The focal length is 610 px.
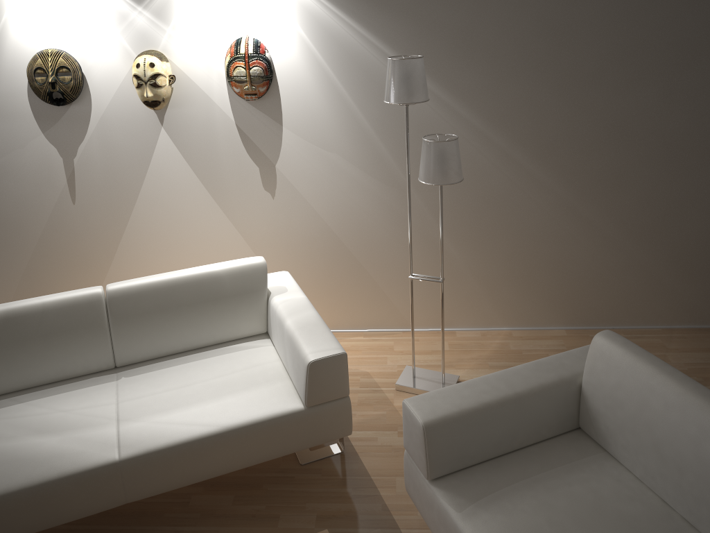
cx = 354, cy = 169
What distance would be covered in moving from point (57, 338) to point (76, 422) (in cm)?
41

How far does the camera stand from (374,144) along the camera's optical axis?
3358 millimetres

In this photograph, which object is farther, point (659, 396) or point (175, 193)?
point (175, 193)

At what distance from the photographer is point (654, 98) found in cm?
320

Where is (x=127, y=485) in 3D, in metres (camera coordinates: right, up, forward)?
(-0.82, -1.13, 2.18)

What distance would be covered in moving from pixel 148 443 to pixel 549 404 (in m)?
1.45

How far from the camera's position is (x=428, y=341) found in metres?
3.52

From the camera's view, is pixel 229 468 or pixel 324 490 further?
pixel 324 490

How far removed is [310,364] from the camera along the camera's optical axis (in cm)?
235

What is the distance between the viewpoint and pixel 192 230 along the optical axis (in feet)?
11.7

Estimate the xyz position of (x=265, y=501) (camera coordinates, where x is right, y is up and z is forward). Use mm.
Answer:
(-356, -1328, 2429)

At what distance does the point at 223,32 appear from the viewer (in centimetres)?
325

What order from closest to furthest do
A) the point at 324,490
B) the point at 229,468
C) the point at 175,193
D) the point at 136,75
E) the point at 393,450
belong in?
the point at 229,468 → the point at 324,490 → the point at 393,450 → the point at 136,75 → the point at 175,193

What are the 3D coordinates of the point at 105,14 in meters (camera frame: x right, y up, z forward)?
(-1.34, 0.83, 3.26)

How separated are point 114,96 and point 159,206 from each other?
67 centimetres

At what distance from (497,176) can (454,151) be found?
0.77 m

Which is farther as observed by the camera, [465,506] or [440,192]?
[440,192]

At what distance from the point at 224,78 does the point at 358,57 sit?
0.74 meters

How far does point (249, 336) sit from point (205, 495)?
0.69 metres

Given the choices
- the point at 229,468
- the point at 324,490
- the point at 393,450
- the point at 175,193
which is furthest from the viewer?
the point at 175,193

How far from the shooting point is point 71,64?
10.9ft

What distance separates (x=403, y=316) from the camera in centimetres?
362

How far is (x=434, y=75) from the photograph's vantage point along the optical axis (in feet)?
10.6
